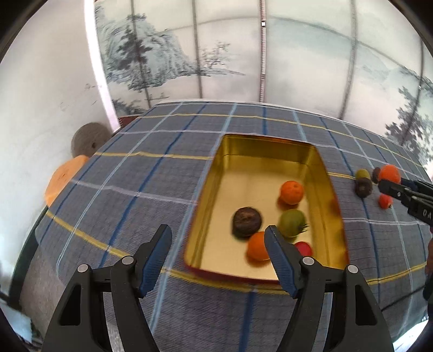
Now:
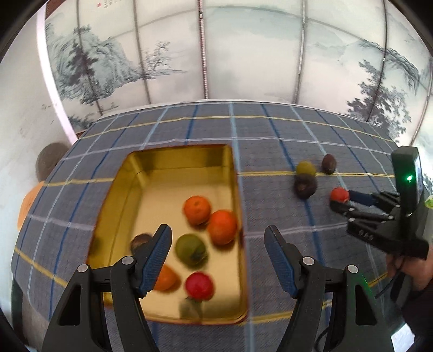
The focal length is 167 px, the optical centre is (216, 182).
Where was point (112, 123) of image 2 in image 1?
[177, 108]
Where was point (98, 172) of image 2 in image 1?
[173, 149]
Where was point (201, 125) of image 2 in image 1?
[273, 126]
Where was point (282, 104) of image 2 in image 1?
[335, 120]
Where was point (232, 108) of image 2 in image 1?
[296, 116]
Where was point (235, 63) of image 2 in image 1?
[291, 75]
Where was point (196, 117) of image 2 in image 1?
[267, 118]
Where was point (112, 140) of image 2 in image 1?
[182, 123]
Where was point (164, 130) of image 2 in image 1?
[239, 124]
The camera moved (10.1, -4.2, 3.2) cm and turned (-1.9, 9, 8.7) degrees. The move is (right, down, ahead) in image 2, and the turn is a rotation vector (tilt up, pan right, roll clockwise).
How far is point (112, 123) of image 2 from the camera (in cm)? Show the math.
Same point in image 1: (177, 108)
Lens distortion: too large to triangulate
Depth by eye ≈ 46.8 cm
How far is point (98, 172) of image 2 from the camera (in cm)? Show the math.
Same point in image 1: (173, 149)
Lens distortion: too large to triangulate
Depth by eye ≈ 29.8 cm
